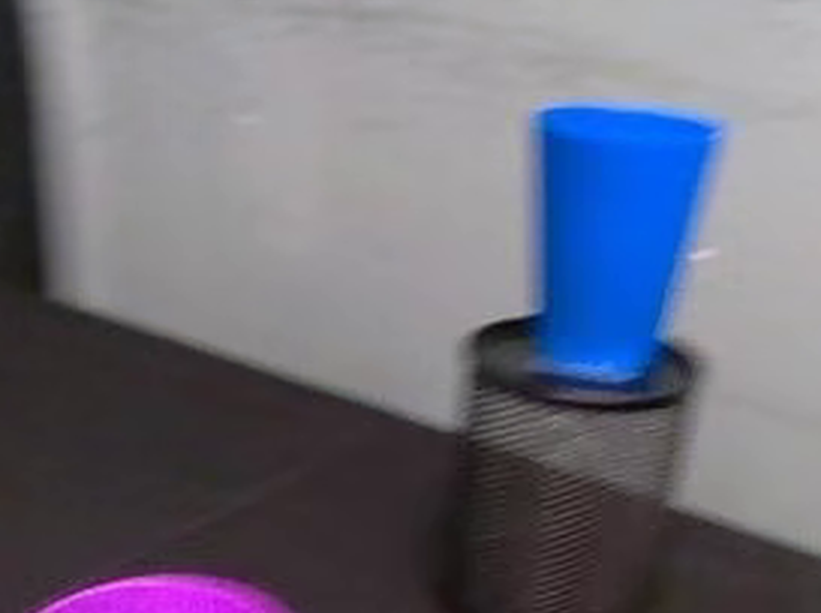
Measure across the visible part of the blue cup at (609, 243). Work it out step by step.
True span ≈ 5.0 cm
Endpoints: (539, 243), (693, 243)
Span in pixels = 693 − 539 = 154 px
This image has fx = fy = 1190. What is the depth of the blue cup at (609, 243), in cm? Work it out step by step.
Depth = focal length × true span / span in pixels = 1190 × 5.0 / 154 = 38.6 cm
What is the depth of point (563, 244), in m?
0.394
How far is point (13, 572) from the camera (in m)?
0.448
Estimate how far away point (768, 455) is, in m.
0.780
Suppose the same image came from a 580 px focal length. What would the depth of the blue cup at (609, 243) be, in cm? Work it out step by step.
Depth = focal length × true span / span in pixels = 580 × 5.0 / 154 = 18.8 cm
